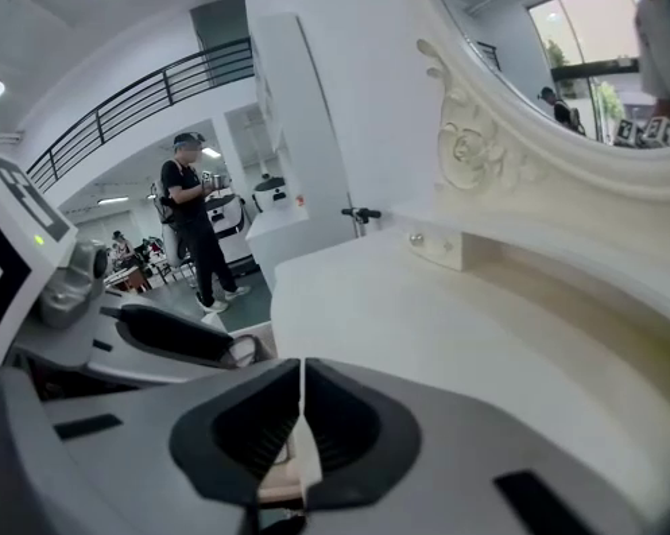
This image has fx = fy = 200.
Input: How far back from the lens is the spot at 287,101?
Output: Roughly 80.5 cm.
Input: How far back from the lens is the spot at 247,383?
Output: Roughly 7.3 cm.
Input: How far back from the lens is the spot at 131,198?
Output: Roughly 299.1 cm.
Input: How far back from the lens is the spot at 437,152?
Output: Roughly 38.1 cm.
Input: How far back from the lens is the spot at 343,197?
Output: Roughly 106.5 cm.
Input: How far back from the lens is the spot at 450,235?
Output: Roughly 30.8 cm.
